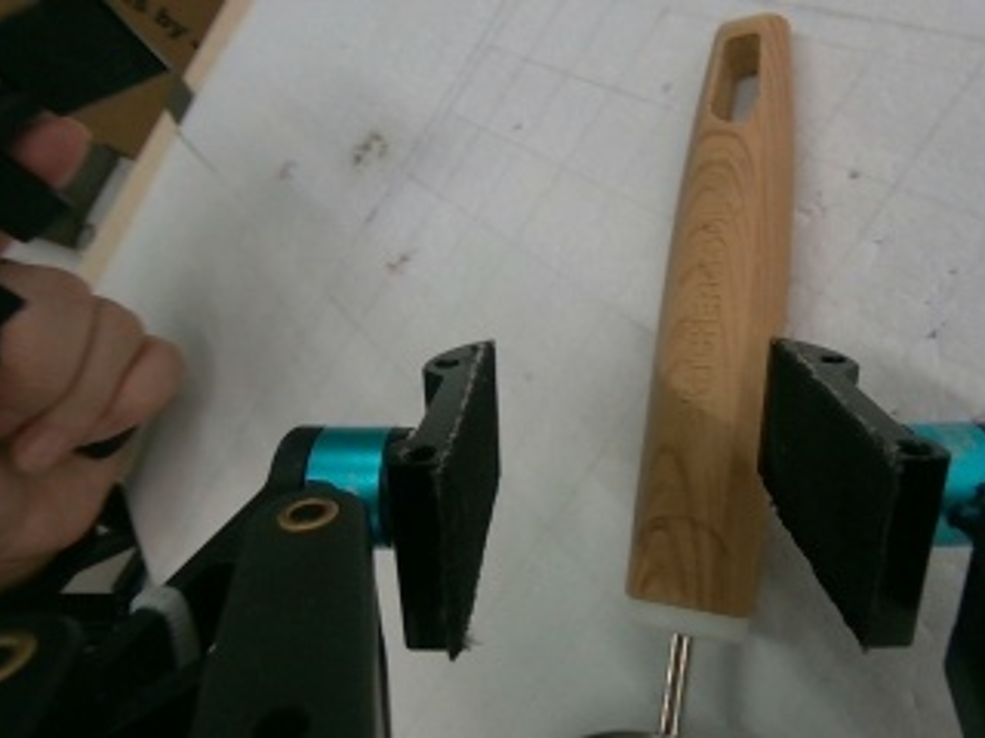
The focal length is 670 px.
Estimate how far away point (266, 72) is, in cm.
30.5
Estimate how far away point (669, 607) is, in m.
0.110
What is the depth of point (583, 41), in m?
0.186
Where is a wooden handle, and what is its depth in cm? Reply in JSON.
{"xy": [700, 502], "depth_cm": 11.2}
